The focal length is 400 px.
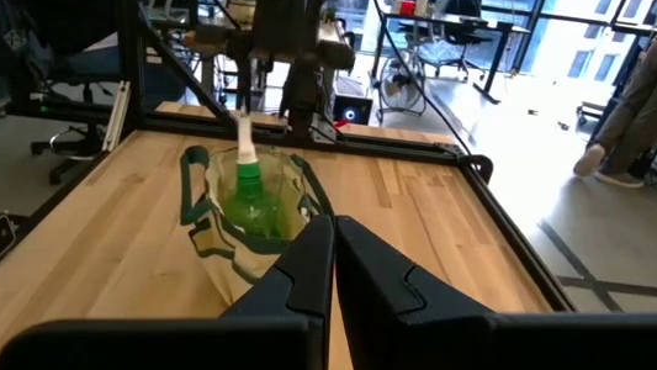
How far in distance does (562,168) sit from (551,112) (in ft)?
3.395

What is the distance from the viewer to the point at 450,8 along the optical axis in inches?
149.42

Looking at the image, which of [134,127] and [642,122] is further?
[642,122]

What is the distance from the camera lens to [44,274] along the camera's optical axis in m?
0.468

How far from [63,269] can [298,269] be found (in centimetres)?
52.6

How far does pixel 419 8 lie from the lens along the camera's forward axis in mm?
3643

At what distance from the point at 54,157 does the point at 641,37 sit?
452.6cm

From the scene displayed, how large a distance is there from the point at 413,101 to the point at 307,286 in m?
3.722

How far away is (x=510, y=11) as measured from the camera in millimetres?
4124

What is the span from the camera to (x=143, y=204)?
2.040 ft

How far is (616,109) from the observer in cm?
288.0

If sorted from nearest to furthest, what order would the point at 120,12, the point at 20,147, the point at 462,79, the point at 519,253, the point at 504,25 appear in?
the point at 519,253 → the point at 120,12 → the point at 20,147 → the point at 504,25 → the point at 462,79

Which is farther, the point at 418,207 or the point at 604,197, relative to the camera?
the point at 604,197

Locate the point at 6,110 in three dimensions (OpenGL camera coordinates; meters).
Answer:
(-0.700, 0.161, -0.813)

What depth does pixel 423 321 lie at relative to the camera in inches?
2.33

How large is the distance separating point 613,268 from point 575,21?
3057mm

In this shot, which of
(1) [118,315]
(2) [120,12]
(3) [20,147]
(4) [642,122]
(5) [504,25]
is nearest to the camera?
(1) [118,315]

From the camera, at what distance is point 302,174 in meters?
0.475

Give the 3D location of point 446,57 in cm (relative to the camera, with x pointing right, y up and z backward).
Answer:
(115.2, 125.1, -394.9)

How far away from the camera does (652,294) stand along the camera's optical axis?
2004 mm

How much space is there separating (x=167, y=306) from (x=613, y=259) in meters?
2.424

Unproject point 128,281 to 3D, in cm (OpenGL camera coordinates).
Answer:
(-24.7, -12.0, -48.2)

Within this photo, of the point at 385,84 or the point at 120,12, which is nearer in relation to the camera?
the point at 120,12
